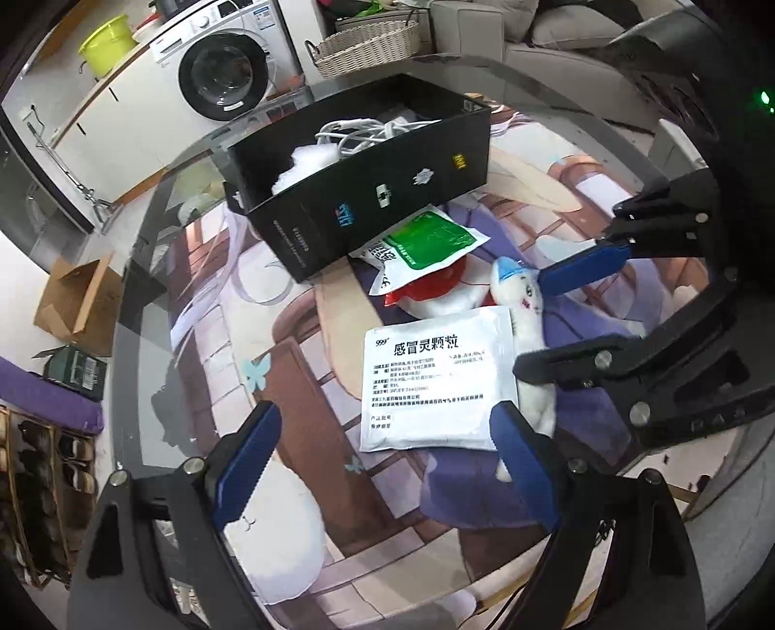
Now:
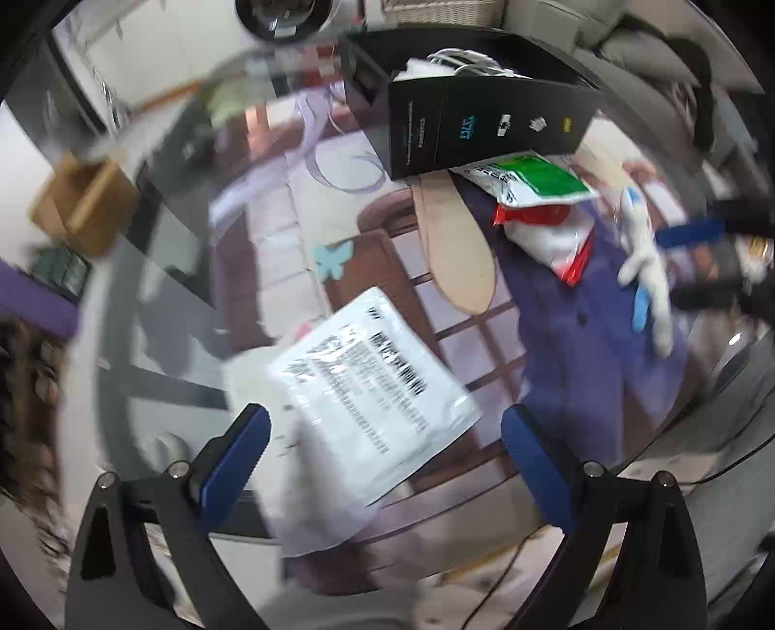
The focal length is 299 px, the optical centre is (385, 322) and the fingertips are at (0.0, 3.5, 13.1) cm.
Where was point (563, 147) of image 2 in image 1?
[469, 183]
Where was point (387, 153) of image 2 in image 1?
[282, 264]
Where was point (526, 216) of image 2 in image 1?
[411, 293]
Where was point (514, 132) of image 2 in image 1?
[402, 194]
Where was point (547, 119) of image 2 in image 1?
[432, 167]
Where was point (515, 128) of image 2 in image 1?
[402, 190]
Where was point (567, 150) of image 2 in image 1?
[476, 183]
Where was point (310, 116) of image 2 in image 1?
[233, 225]
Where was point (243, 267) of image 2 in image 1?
[198, 386]
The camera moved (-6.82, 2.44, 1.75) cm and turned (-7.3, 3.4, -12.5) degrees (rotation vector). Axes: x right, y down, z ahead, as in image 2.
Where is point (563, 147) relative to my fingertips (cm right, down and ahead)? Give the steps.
Match in image 1: (469, 183)
Lens distortion: too large to triangulate
Estimated depth ≈ 18.1 cm
Right of the camera ≈ 14.6 cm
Down from the camera ≈ -14.3 cm
From the fingertips = (right, down, depth) − fingertips = (14.6, -14.3, 18.1) − (0.0, 3.5, 13.1) = (14.6, -17.8, 5.0) cm
Is that point where the fingertips would close? no
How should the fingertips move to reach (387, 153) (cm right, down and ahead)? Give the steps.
Match in image 1: (282, 264)
Lens distortion: noticeable, but triangulation still works here
Corrected for the turn = (282, 264) rotated by (7.3, -3.4, 12.5) degrees = (278, 197)
Shift in x = 278 − 387 = -109 px
Pixels from centre = 278 − 385 = -107 px
Depth = (focal length × move right − pixels from centre × move ahead) / shift = (299 × (-6.82) − (-107) × 1.75) / (-109) = (-2039.18 − (-187.25)) / (-109) = -1851.93 / (-109) = 17.0 cm
Right of the camera ≈ 0.1 cm
Down from the camera ≈ -10.8 cm
From the fingertips = (right, down, depth) − fingertips = (0.1, -10.8, 17.0) − (0.0, 3.5, 13.1) = (0.1, -14.3, 3.9) cm
Is that point where the fingertips would close? no
